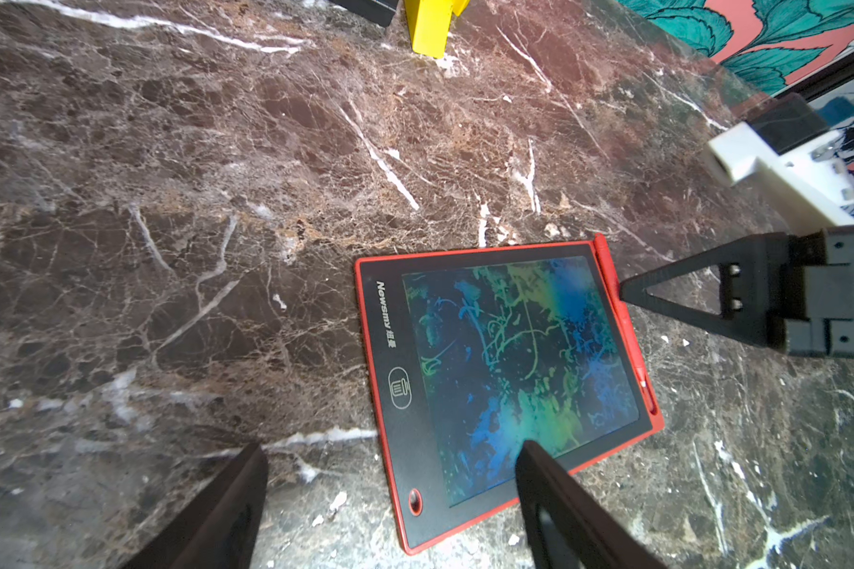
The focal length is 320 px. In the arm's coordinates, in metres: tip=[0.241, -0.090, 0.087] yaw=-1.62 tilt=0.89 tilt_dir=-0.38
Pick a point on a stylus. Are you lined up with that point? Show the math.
Stylus: pixel (625, 326)
Where the gripper would land if lowered vertically: (333, 437)
Error right in the image: about 0.227 m
Error up in the image: about 0.069 m
Image right, in the arm's axes = (cos(yaw), sin(yaw)) = (cos(-1.62), sin(-1.62)) = (-0.049, -0.999)
Image up, in the arm's axes = (-sin(yaw), cos(yaw)) = (0.999, -0.049)
Move = error right * image right + error up * image up = 0.227 * (-0.049, -0.999) + 0.069 * (0.999, -0.049) = (0.058, -0.230) m
Goal = tip + move = (0.241, -0.090) + (0.058, -0.230) = (0.299, -0.320) m
Distance to move = sqrt(0.058^2 + (-0.230)^2) = 0.237 m
Lined up (within 0.02 m)? 0.237 >= 0.02, so no
